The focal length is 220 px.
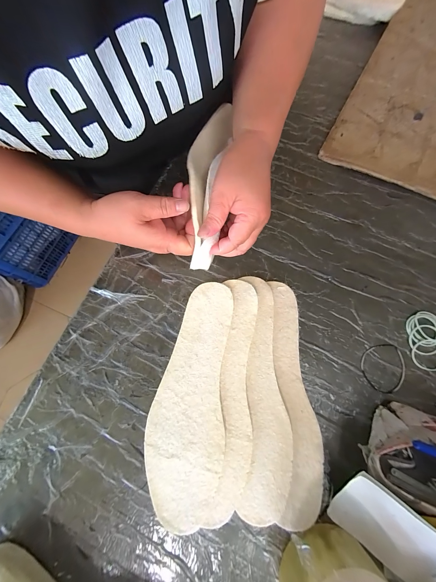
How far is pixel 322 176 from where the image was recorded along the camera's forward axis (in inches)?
14.90

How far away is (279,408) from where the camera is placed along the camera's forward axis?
0.270 m

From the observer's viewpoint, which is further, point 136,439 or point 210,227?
point 136,439

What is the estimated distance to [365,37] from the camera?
0.453 meters

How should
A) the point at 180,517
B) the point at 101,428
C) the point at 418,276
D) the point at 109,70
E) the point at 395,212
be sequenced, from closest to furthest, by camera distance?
the point at 109,70
the point at 180,517
the point at 101,428
the point at 418,276
the point at 395,212

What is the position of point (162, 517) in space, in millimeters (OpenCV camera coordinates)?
(-61, 247, 244)

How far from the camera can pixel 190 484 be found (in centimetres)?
24.8

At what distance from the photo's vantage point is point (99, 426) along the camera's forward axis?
27.9cm

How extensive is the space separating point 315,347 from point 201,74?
0.331m

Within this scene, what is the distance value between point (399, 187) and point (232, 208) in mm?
307

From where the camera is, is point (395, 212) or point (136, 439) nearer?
point (136, 439)

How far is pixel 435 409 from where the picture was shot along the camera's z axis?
0.281 metres

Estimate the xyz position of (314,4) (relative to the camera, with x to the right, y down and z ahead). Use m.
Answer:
(0.103, -0.306, 0.239)

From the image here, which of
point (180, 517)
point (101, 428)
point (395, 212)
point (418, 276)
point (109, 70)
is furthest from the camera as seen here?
point (395, 212)

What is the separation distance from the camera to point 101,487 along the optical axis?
0.853 feet

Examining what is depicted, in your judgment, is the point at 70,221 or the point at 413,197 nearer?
the point at 70,221

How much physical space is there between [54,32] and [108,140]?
76 millimetres

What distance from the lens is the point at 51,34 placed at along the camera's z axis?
14.9 centimetres

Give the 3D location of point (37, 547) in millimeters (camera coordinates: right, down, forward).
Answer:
(-198, 281, 246)

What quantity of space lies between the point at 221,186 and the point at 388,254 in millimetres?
279

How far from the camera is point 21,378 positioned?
42.07 inches

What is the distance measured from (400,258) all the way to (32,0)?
0.450 m

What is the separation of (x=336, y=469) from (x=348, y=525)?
4.9cm
